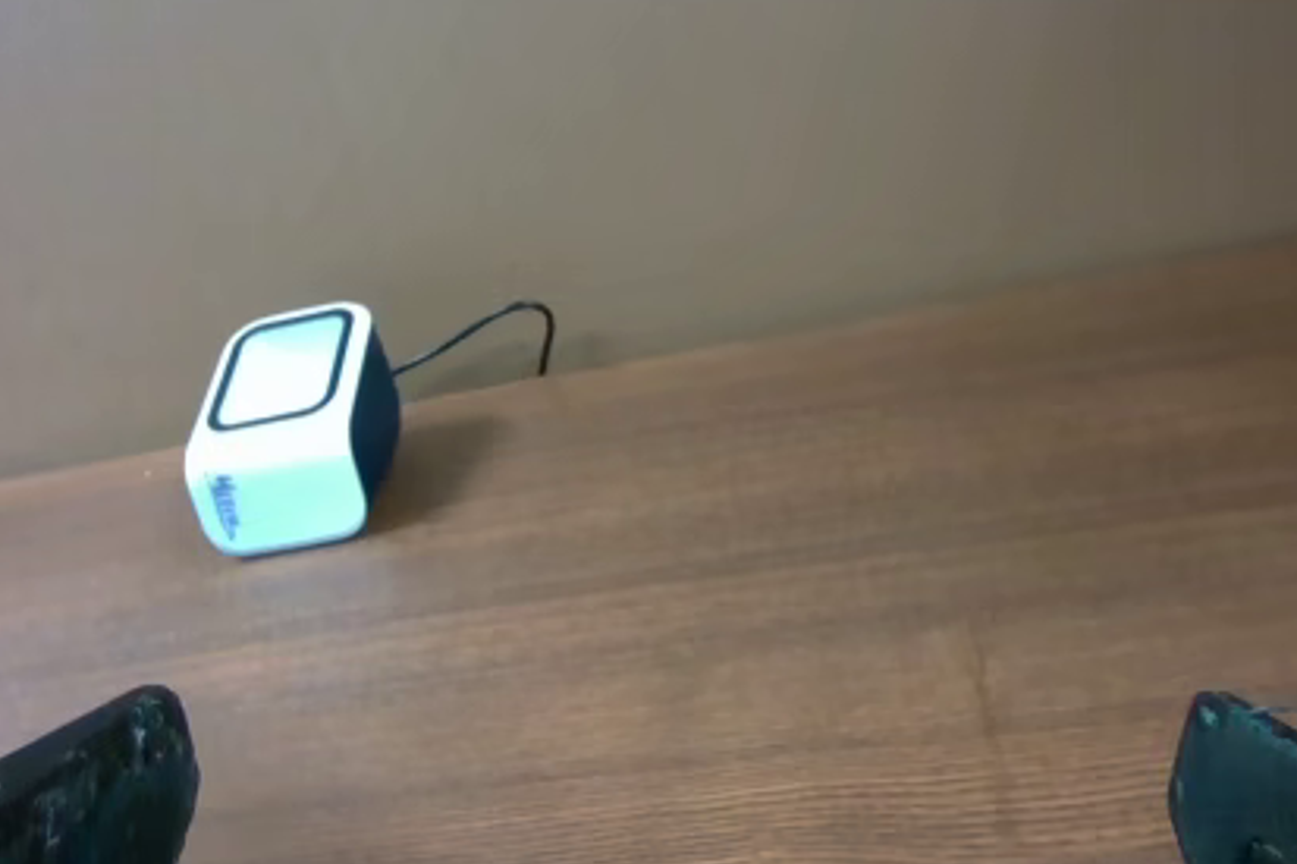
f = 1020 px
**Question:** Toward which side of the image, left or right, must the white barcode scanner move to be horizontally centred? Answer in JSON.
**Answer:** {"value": "right"}

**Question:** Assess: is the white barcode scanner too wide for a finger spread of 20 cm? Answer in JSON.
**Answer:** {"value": false}

